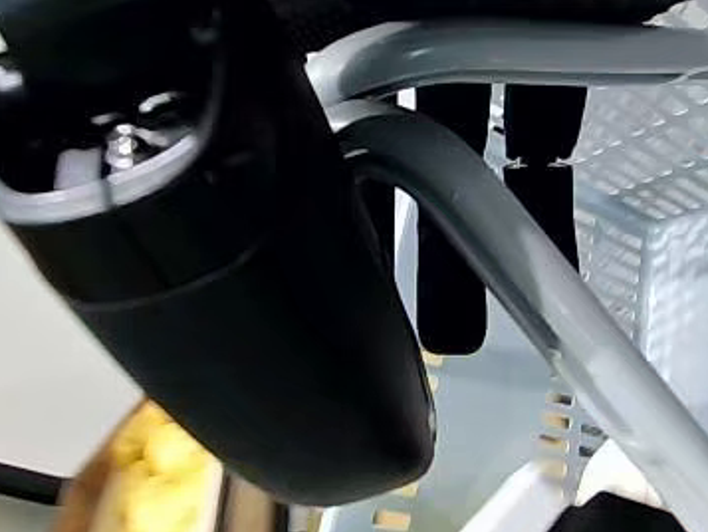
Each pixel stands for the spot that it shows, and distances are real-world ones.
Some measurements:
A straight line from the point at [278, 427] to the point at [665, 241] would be 39.1 cm long.
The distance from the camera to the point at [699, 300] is 36.9 cm.
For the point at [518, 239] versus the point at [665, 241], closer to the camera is the point at [518, 239].
